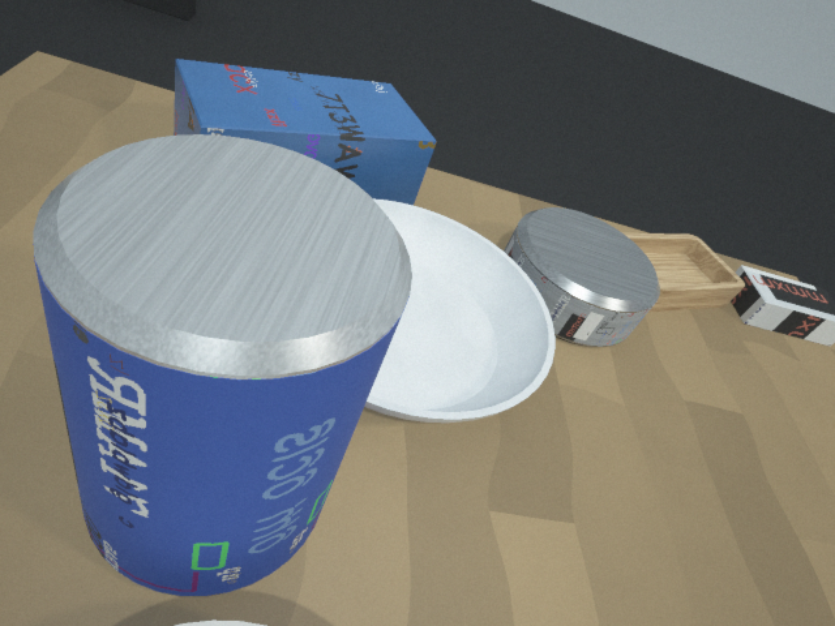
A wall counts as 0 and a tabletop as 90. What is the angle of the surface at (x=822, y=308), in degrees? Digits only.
90
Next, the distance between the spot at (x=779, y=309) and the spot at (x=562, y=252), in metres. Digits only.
0.172
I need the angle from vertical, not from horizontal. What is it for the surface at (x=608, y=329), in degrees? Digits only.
0
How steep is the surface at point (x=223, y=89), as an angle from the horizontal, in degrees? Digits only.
0
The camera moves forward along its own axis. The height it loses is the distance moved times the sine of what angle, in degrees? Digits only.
41
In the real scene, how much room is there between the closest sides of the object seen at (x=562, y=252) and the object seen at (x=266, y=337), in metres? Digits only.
0.139
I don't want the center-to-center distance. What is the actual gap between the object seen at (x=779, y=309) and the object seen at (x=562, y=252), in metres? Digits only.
0.095
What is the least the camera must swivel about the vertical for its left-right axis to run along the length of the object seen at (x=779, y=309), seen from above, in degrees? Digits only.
0
